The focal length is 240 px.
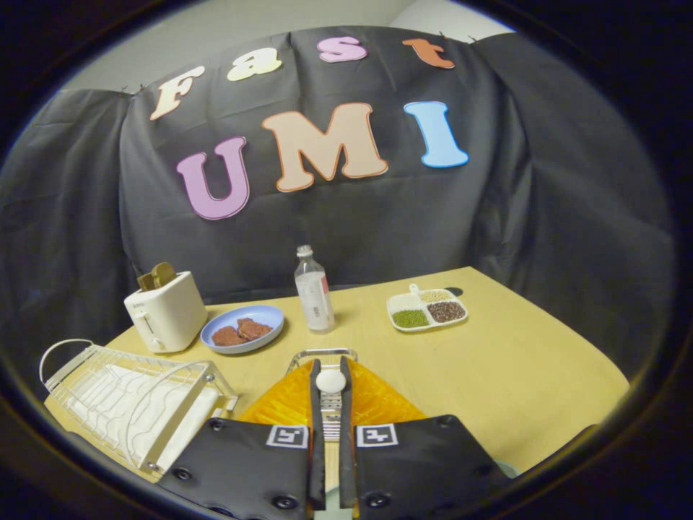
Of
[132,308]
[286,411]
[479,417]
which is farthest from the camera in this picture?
[132,308]

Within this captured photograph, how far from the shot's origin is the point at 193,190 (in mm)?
682

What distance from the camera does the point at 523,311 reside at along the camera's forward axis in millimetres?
378

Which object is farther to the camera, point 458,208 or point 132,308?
point 458,208

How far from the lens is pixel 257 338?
44.0cm

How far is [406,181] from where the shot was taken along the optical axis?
698 millimetres

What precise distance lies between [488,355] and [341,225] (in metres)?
0.58

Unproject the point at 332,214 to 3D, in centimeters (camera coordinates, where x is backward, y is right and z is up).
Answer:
(-72.6, -4.3, 16.5)

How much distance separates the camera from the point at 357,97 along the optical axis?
61.5cm

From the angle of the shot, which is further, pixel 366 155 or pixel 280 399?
pixel 366 155

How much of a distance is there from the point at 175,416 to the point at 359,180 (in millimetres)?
763

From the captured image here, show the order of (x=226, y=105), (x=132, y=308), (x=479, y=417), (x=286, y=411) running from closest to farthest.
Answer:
(x=286, y=411), (x=479, y=417), (x=132, y=308), (x=226, y=105)

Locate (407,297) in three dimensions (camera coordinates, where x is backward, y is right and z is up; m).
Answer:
(-0.528, 0.142, -0.097)

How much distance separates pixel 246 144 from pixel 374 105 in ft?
1.48

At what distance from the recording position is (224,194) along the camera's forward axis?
69.5 cm

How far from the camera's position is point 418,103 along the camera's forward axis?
619 mm

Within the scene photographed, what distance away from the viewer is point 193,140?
0.63m

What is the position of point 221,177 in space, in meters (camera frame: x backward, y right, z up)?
(-0.678, -0.415, 0.328)

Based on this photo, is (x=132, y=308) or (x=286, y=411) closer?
(x=286, y=411)

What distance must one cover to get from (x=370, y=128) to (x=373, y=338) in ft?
2.26

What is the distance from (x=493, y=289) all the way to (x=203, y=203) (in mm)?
937

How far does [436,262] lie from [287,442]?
2.585ft

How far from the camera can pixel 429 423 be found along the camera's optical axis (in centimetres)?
6.3
